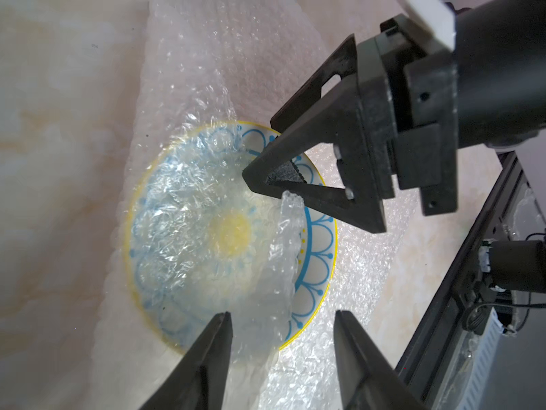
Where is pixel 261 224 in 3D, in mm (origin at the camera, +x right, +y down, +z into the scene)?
(-8, 14, 173)

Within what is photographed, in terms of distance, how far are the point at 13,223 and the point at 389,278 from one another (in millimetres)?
302

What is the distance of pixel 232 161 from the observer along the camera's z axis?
15.4 cm

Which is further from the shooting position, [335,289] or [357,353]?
[335,289]

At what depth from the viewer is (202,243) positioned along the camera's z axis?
5.78 inches

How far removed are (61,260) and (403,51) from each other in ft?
0.640

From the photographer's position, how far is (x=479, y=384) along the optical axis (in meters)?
0.282

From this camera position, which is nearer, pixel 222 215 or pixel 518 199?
pixel 222 215

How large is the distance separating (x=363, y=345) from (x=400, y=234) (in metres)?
0.231

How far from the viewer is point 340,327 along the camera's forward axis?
8.8 cm

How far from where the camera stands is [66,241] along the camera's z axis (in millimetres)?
135

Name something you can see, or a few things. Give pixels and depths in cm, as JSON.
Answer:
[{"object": "bubble wrap", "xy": [198, 198], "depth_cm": 14.4}, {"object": "bowl", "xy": [318, 248], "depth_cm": 16.2}]

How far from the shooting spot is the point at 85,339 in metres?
0.132

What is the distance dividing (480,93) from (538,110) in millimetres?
22

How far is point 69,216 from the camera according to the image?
13.7 cm

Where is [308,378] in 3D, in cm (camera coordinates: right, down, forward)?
(2.9, 13.1, 18.8)

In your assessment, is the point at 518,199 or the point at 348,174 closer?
the point at 348,174

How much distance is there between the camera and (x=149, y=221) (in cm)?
12.0
